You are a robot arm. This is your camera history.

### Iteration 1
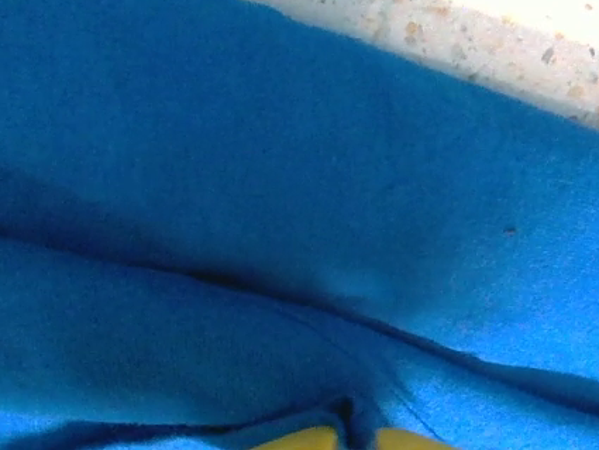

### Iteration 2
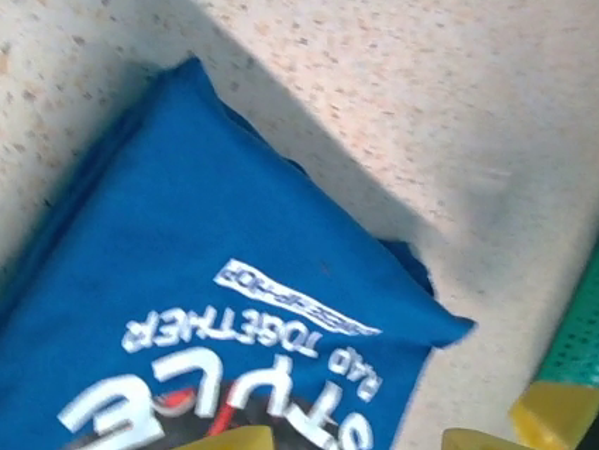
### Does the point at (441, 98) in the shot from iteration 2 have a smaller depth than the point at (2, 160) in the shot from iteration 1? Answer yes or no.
No.

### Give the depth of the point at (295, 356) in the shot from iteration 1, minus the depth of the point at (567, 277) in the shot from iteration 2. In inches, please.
-17

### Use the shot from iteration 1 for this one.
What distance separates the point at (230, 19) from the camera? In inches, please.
3

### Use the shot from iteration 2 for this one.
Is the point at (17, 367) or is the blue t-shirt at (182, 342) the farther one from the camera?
blue t-shirt at (182, 342)

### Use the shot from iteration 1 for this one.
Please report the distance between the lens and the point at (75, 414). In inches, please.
4

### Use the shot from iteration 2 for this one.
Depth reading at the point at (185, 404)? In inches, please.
8

